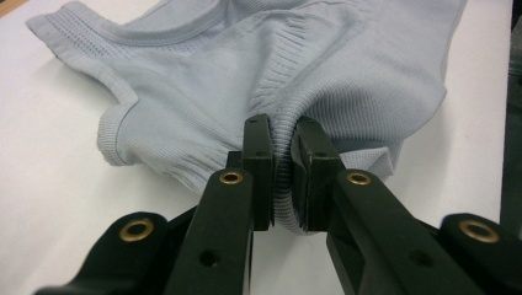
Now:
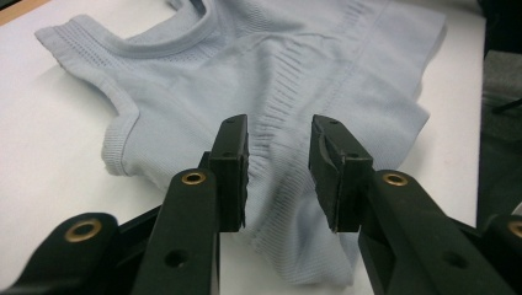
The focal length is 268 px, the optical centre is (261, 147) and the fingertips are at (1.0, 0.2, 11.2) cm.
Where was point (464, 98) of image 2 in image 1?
[491, 66]
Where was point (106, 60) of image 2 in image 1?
[103, 49]
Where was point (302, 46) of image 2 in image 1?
[304, 18]
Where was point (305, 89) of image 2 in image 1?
[307, 58]
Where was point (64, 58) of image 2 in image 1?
[60, 49]
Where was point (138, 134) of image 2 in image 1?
[133, 121]
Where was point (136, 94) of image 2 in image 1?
[134, 81]
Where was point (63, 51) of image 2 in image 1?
[58, 41]
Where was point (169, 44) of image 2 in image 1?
[168, 32]
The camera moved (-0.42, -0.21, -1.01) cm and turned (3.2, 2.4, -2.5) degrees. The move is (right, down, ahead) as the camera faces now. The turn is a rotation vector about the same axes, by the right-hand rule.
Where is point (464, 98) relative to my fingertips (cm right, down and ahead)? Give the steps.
In image 1: (491, 66)
Lens distortion: small
Corrected for the turn = (491, 66) rotated by (-3.2, -2.4, 2.5) degrees = (472, 94)
Disparity in x = 472 − 464 = 8 px, too small to triangulate
Estimated depth ≈ 21.0 cm
Right of the camera ≈ 16.1 cm
Down from the camera ≈ -3.9 cm
Offset = (right, down, depth) − fingertips = (16.1, -3.9, 21.0) − (1.0, 0.2, 11.2) = (15.1, -4.1, 9.8) cm
If I closed now, would that point be between the fingertips? no
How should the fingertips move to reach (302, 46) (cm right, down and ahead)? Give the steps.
In image 1: (304, 18)
Lens distortion: small
Corrected for the turn = (304, 18) rotated by (-3.2, -2.4, 2.5) degrees = (297, 38)
Disparity in y = 38 − 46 = -8 px, too small to triangulate
Estimated depth ≈ 22.3 cm
Right of the camera = (x − centre x) × depth ÷ focal length = (302 − 261) × 22.3 ÷ 268 = 3.4 cm
Down from the camera = (y − centre y) × depth ÷ focal length = (46 − 147) × 22.3 ÷ 268 = -8.4 cm
Offset = (right, down, depth) − fingertips = (3.4, -8.4, 22.3) − (1.0, 0.2, 11.2) = (2.4, -8.6, 11.1) cm
If I closed now, would that point be between the fingertips? no
